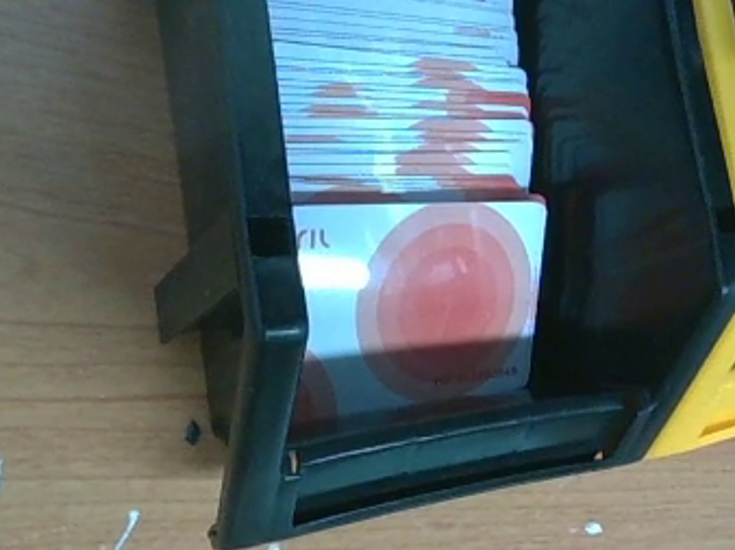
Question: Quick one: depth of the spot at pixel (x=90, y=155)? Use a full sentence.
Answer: In camera coordinates, the spot at pixel (x=90, y=155) has a depth of 8.6 in.

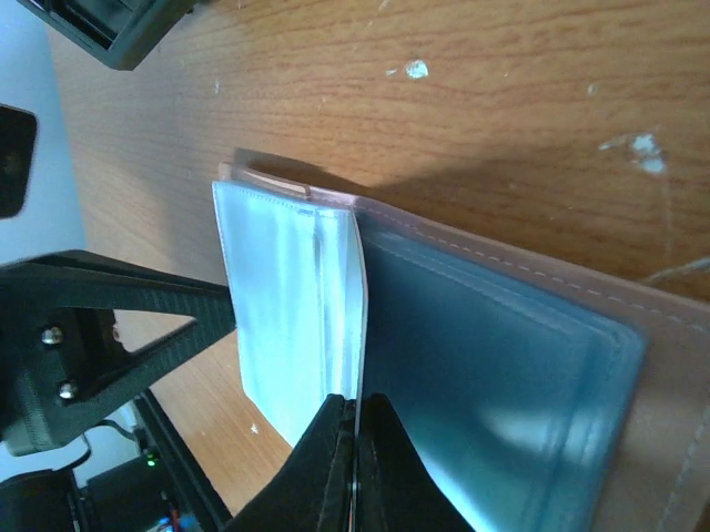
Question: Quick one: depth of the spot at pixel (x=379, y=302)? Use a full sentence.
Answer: In camera coordinates, the spot at pixel (x=379, y=302) has a depth of 4.3 in.

